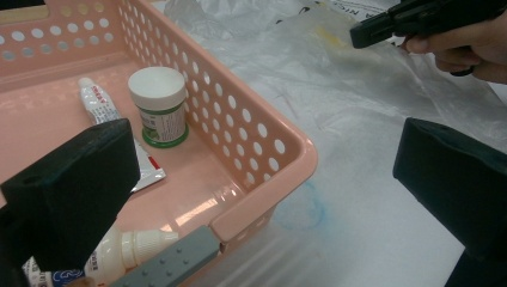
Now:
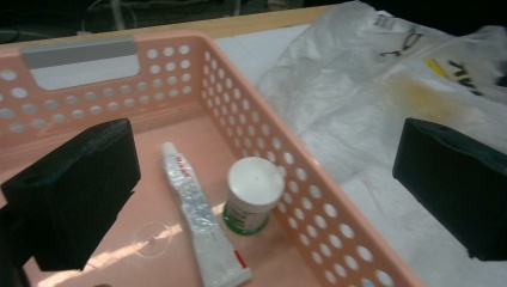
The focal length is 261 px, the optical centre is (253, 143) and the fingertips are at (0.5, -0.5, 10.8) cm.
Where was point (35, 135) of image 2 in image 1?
out of view
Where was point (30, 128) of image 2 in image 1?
out of view
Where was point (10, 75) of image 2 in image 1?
out of view
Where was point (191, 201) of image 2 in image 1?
[104, 118]
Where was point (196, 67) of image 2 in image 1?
[112, 10]
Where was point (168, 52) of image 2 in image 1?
out of view
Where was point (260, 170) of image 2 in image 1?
[161, 74]
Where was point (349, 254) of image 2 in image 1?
[249, 134]
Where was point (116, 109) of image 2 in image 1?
[32, 57]
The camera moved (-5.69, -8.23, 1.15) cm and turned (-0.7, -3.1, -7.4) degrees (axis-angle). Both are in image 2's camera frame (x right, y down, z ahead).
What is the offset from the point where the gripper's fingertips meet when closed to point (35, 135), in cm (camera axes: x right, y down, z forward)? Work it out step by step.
Same point in image 1: out of view, so can't triangulate
Depth ≈ 22.7 cm
Right of the camera ≈ -19.3 cm
Down from the camera ≈ -0.7 cm
From the fingertips = (right, down, depth) − fingertips = (-19.3, -0.7, 22.7) − (0.5, -0.5, 10.8) = (-19.8, -0.2, 11.9) cm
Between the fingers? no
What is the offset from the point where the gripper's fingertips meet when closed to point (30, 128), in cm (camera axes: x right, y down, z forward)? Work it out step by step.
Same point in image 1: out of view, so can't triangulate
Depth ≈ 22.2 cm
Right of the camera ≈ -19.3 cm
Down from the camera ≈ -1.3 cm
From the fingertips = (right, down, depth) − fingertips = (-19.3, -1.3, 22.2) − (0.5, -0.5, 10.8) = (-19.8, -0.8, 11.4) cm
Between the fingers? no
